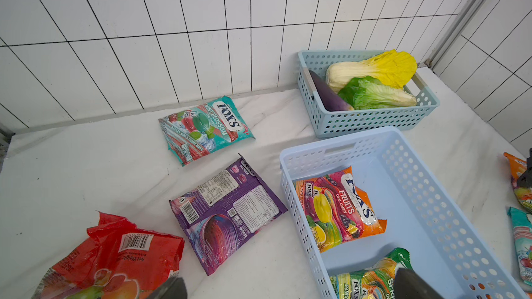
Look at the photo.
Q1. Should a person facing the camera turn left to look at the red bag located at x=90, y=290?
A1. no

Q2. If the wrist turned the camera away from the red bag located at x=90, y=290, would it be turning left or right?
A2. right

